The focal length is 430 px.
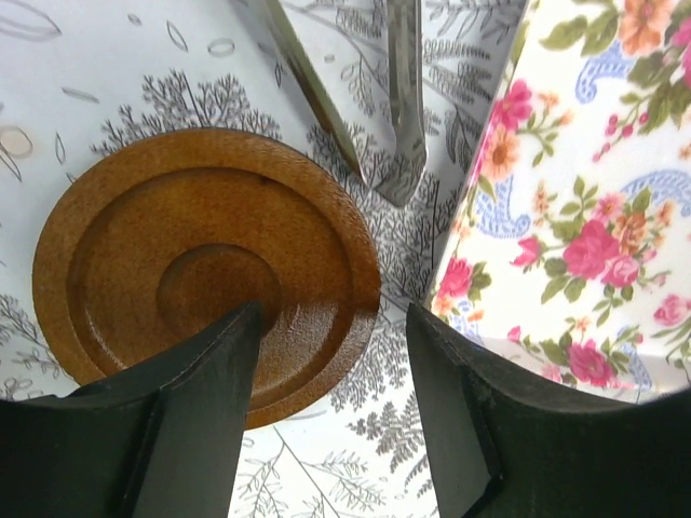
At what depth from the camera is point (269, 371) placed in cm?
15.8

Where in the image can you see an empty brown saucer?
(205, 270)

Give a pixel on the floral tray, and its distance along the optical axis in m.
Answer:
(582,185), 0.159 m

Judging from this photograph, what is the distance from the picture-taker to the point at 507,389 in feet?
0.24

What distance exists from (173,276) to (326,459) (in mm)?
109

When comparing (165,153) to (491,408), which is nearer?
(491,408)

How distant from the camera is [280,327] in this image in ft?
0.50

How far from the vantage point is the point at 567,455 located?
52mm

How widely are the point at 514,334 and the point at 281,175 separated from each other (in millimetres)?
121

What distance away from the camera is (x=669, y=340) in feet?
0.67

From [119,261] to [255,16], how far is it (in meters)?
0.08

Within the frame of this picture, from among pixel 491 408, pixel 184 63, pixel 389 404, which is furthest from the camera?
pixel 389 404

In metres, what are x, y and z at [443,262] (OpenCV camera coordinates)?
(0.036, 0.000, 0.144)

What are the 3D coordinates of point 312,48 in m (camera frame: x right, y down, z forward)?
(-0.007, -0.064, 0.125)

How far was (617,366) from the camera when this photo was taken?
0.19 meters

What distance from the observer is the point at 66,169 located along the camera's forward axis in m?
0.12

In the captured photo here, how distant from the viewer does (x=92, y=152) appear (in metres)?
0.12

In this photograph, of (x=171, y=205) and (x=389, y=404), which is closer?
(x=171, y=205)

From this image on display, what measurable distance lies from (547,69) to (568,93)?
0.01 meters
